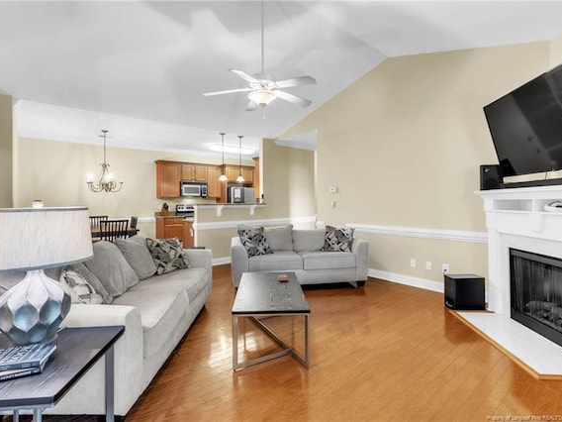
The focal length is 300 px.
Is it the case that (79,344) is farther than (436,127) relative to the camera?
No

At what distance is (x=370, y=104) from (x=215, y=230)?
3.55 m

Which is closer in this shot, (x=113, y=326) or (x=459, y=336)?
(x=113, y=326)

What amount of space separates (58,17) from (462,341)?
4676 mm

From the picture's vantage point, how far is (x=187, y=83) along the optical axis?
4.15 metres

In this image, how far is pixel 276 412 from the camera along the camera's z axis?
5.74ft

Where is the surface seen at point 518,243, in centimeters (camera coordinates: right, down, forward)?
(232, 31, 293)

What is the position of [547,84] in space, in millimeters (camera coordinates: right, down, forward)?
(2097, -993, 2370)

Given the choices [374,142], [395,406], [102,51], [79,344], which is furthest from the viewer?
[374,142]

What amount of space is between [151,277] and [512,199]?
3727 mm

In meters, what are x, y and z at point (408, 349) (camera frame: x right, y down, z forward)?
(1.06, 1.16, 2.50)

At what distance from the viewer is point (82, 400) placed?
1621mm

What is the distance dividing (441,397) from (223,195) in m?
7.47

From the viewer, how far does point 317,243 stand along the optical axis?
457 centimetres

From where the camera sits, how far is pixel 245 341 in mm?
2645

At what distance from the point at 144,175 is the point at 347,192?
5.25 metres

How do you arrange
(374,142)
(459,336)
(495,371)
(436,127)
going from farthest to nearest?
(374,142)
(436,127)
(459,336)
(495,371)

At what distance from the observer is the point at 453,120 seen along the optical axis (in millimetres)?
3852

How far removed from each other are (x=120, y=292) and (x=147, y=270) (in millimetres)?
573

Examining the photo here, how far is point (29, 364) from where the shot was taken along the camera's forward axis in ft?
3.73

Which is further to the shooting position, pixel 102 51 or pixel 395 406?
pixel 102 51

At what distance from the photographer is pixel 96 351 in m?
1.32

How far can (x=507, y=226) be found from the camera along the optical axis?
9.94ft
